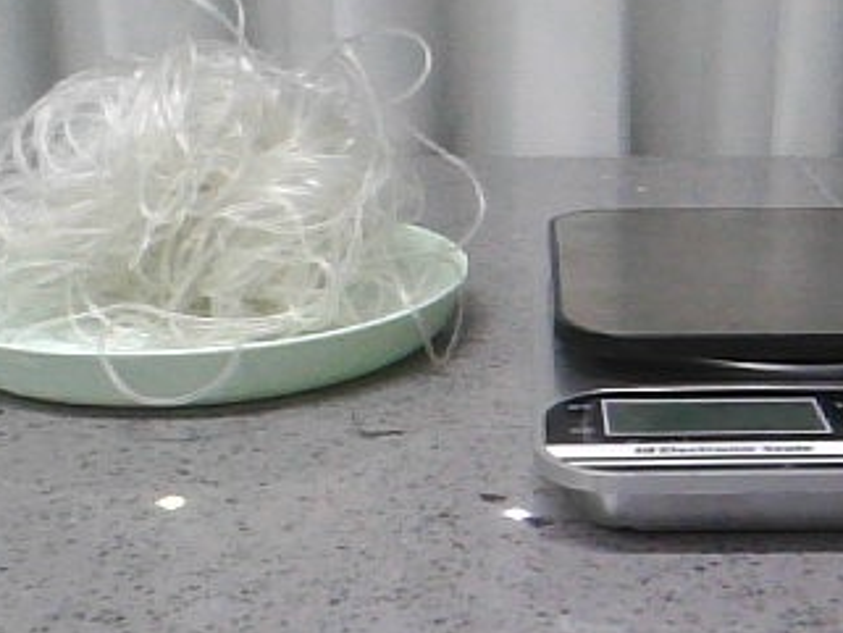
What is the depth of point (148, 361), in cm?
36.1
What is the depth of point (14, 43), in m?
0.767
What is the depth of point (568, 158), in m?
0.765
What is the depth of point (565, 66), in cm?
74.9
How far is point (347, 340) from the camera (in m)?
0.386
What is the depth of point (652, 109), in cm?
82.7
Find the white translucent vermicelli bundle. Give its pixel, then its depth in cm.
(140, 208), 41.1 cm
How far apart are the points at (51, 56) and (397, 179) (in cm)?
24.0
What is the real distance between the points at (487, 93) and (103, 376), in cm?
49.5
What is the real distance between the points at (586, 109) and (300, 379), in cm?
42.8
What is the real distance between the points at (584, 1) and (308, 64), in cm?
18.7
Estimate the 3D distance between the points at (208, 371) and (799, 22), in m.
0.498
